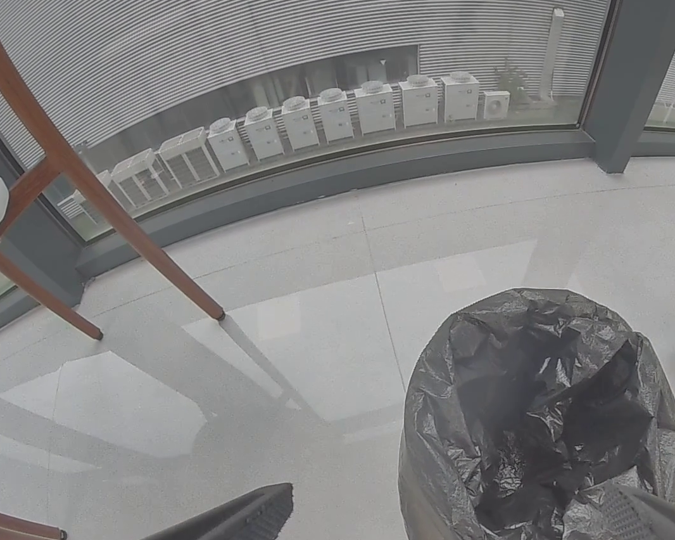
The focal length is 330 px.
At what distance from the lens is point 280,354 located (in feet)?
1.784

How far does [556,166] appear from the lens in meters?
0.709

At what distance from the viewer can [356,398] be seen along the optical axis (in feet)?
1.524

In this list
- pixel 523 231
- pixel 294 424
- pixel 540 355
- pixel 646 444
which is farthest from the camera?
pixel 523 231

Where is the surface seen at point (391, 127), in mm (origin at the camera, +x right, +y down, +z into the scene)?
(115, -345, 780)

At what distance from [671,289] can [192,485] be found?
0.926 metres

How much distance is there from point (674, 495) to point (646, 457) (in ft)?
0.127

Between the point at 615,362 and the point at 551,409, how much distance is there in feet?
0.242

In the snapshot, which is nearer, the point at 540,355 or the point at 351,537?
the point at 540,355

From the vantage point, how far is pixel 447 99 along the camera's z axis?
728 mm

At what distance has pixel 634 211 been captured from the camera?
1.863ft

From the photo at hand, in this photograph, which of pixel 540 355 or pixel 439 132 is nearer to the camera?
pixel 540 355

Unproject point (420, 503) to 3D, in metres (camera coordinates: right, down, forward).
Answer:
(0.050, 0.163, 0.189)

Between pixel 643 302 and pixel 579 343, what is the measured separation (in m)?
0.399

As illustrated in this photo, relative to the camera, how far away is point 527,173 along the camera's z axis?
0.705 metres

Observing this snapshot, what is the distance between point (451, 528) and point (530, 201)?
682 mm

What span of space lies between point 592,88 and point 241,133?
85.6 cm

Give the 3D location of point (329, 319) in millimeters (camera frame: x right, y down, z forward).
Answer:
(-15, 83, 563)

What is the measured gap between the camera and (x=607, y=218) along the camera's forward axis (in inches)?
22.44

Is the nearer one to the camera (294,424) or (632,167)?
(294,424)

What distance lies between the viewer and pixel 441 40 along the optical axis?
0.619 metres

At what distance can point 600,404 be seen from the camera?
0.199m

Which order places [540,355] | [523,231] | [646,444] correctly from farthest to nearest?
[523,231]
[540,355]
[646,444]
